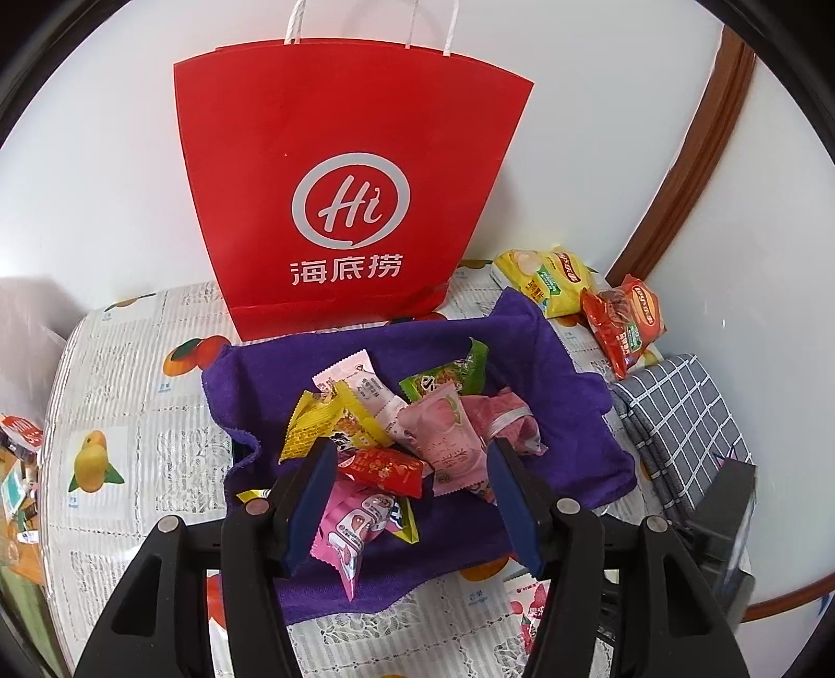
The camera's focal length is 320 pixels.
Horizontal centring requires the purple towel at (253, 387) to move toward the right.
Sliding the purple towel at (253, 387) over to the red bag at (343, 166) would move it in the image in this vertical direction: up.
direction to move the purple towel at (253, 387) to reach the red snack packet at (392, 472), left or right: right
